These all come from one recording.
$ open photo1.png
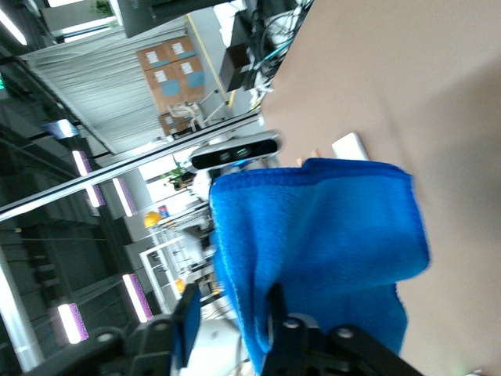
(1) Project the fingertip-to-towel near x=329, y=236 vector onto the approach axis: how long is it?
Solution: The forward offset of the towel near x=329, y=236 from the gripper's fingertips along the gripper's axis is 6 millimeters.
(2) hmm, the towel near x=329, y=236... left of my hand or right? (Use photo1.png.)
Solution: In the photo, the towel near x=329, y=236 is found to the right of the gripper.
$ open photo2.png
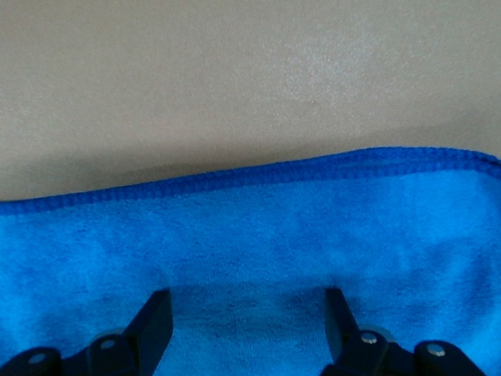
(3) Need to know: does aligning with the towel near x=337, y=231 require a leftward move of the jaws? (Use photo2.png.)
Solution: nope
